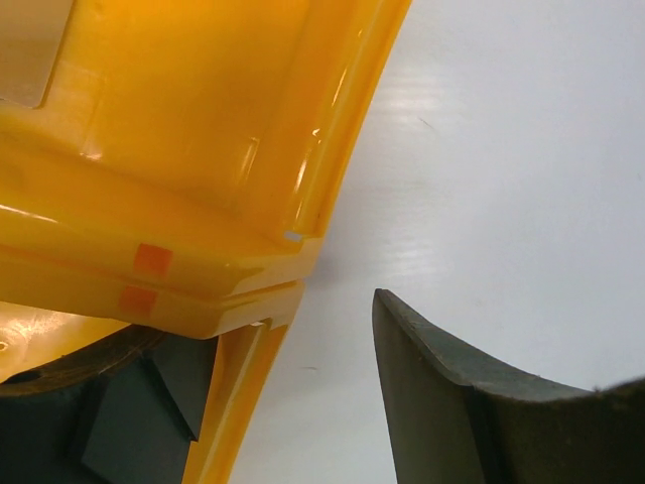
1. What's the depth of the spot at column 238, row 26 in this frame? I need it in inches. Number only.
6.0
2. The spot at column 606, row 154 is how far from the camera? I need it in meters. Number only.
0.232
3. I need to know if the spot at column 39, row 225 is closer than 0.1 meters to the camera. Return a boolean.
True
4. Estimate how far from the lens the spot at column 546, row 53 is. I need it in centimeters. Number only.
20.3
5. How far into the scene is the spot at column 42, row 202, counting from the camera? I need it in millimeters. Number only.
78
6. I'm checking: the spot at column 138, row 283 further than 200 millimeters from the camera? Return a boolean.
False
